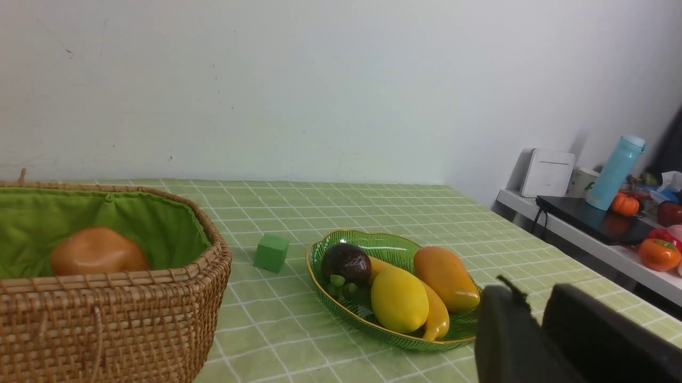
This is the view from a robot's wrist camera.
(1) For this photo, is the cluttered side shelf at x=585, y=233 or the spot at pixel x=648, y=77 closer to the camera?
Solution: The cluttered side shelf at x=585, y=233.
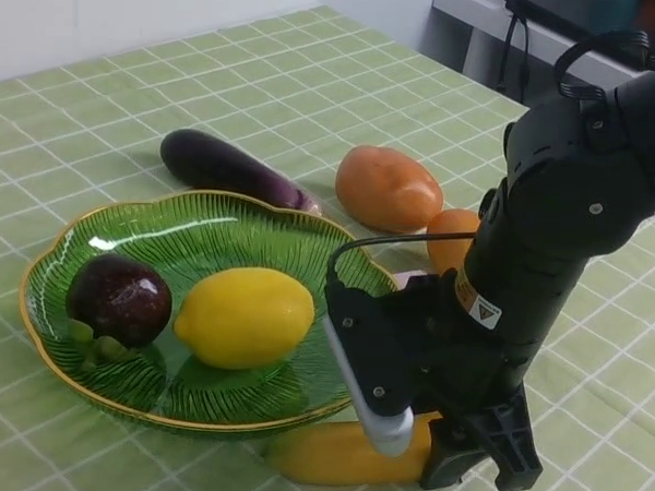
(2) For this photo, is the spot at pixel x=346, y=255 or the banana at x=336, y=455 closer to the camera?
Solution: The banana at x=336, y=455.
